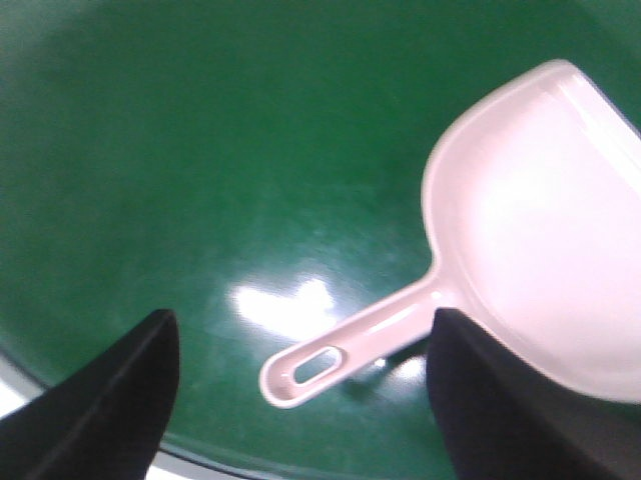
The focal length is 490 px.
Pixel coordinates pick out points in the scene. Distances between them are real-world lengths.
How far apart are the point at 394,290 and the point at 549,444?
0.977 feet

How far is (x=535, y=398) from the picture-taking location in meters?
0.084

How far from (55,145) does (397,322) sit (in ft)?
1.350

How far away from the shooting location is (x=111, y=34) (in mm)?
542

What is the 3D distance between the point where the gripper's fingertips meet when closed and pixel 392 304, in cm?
17.6

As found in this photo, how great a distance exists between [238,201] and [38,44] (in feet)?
1.120

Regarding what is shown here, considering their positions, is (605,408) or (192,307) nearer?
(605,408)

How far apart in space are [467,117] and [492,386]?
28.5cm

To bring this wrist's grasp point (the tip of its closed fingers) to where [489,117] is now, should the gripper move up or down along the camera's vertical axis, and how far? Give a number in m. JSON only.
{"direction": "up", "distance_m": 0.105}

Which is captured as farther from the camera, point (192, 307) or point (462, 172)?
point (192, 307)

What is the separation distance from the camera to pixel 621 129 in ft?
1.141

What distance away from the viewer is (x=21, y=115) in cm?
54.8

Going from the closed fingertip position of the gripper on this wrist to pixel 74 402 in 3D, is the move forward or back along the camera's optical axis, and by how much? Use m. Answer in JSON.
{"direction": "back", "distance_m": 0.040}

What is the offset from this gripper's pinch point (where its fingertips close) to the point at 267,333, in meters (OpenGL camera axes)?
(-0.030, -0.061, -0.270)

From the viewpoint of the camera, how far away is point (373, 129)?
41.3 centimetres

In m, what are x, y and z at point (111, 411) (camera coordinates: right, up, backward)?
(-0.034, -0.034, -0.087)

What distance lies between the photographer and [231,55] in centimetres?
48.2

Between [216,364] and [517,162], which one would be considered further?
[216,364]

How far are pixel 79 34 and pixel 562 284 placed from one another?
0.542m

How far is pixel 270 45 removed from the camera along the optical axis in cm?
47.1

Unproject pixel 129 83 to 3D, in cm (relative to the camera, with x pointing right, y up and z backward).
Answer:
(-18.1, 13.9, -51.2)

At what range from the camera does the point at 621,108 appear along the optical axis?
35.4 centimetres

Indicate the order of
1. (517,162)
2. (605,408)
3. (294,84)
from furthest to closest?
(294,84) > (517,162) > (605,408)

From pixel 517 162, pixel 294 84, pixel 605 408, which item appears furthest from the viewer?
pixel 294 84

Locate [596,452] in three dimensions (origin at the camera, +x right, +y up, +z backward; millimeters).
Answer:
(39, -32, -67)

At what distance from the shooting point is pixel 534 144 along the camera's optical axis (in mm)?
362

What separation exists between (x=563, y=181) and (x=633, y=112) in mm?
70
